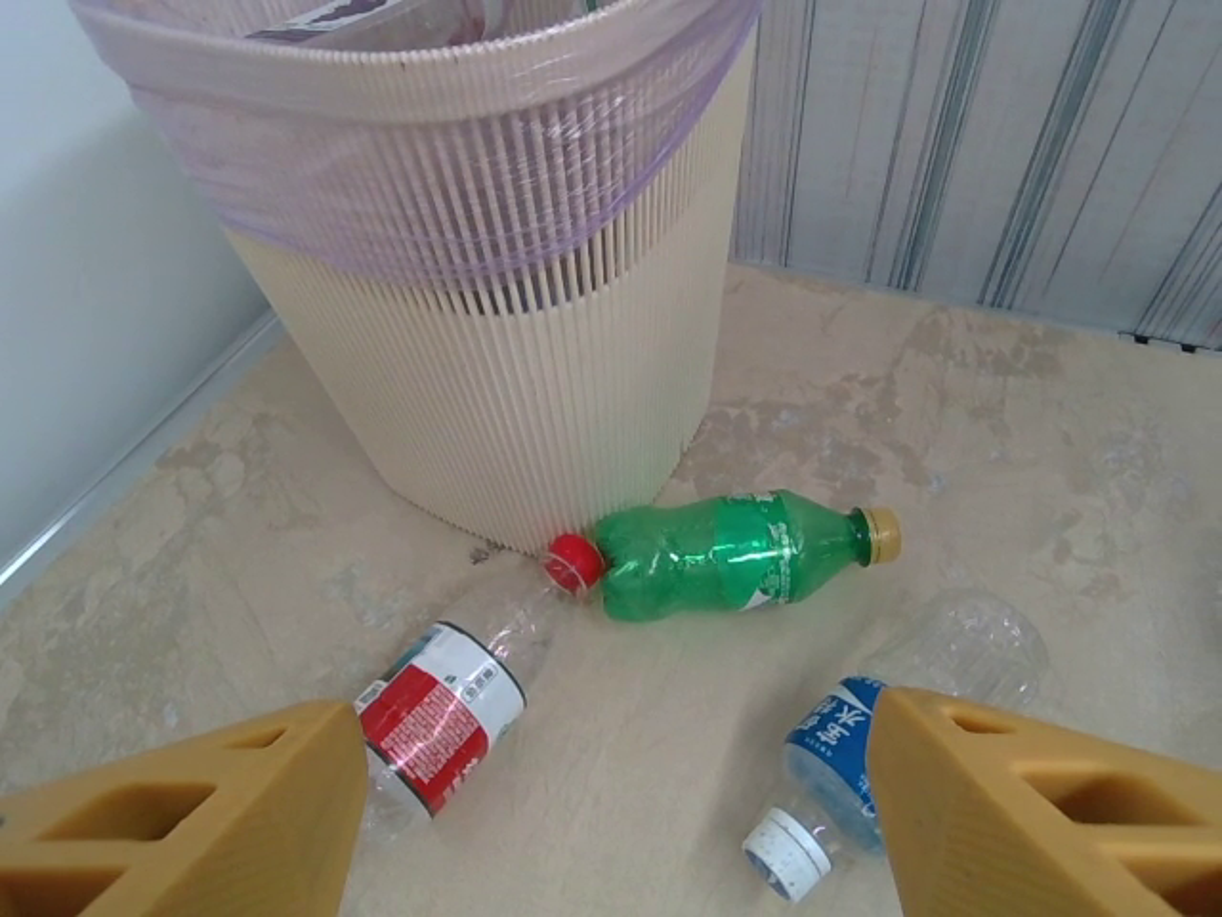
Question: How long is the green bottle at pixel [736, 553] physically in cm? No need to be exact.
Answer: 15

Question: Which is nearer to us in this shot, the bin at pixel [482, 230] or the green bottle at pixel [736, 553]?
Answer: bin

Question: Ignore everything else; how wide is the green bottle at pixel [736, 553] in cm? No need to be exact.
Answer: 6

